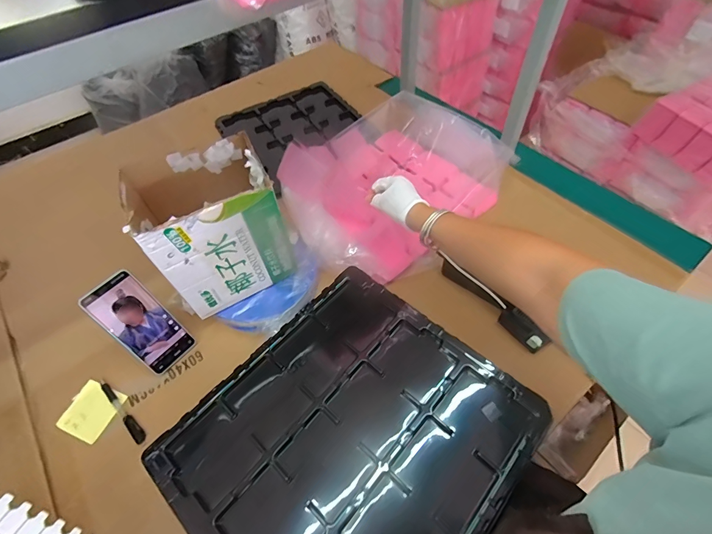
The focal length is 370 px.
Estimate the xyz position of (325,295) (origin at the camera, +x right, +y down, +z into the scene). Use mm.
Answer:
(-45, 42, 551)

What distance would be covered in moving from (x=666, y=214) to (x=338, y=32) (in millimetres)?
1974

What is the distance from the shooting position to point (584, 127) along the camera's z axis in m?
1.457

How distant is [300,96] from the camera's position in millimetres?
1052

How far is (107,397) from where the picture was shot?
0.574 metres

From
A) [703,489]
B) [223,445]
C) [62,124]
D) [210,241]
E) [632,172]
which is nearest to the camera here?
[703,489]

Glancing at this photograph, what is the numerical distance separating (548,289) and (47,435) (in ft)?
2.335

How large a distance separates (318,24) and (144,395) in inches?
87.98

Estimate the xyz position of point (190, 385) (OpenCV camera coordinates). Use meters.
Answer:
(-0.262, 0.187, 0.587)

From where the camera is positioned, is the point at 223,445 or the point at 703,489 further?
the point at 223,445

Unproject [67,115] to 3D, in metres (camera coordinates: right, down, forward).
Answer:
(-1.662, -0.872, 2.138)

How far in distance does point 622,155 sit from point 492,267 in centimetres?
133.7

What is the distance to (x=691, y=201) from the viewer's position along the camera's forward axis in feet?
4.398

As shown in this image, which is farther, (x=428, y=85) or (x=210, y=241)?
(x=428, y=85)

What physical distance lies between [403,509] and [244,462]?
18.9cm

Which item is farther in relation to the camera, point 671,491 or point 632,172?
point 632,172

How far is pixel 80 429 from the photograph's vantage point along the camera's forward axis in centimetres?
54.8

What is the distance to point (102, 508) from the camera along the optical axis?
46.7 centimetres

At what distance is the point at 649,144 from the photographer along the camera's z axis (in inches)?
51.56

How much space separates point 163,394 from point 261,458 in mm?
238

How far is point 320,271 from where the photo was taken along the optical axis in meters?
0.663

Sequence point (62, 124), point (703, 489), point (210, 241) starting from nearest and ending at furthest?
point (703, 489) → point (210, 241) → point (62, 124)

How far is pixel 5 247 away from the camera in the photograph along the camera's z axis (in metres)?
0.782
